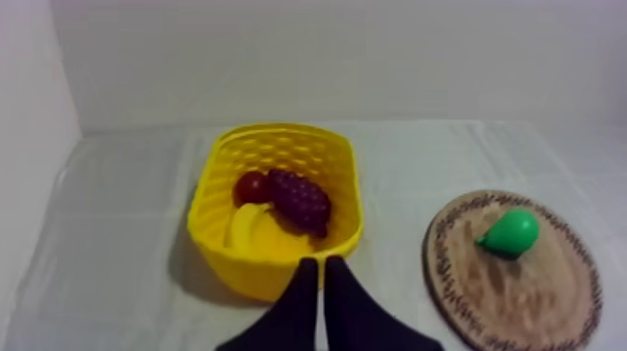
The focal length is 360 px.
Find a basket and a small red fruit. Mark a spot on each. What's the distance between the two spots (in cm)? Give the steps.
Basket: at (279, 272), depth ≈ 35.1 cm
Small red fruit: at (249, 187), depth ≈ 50.9 cm
Offset in the image plane ≈ 9.9 cm
Depth offset = 50.9 - 35.1 = 15.8 cm
Straight-line distance = √(offset in the image plane² + depth offset²) = √(9.9² + 15.8²) = 18.6 cm
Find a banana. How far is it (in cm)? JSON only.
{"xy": [241, 227], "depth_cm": 46.7}
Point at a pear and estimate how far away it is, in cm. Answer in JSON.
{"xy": [509, 232], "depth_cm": 46.2}
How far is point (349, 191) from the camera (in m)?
0.464
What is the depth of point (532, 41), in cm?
64.6
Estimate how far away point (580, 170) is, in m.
0.637
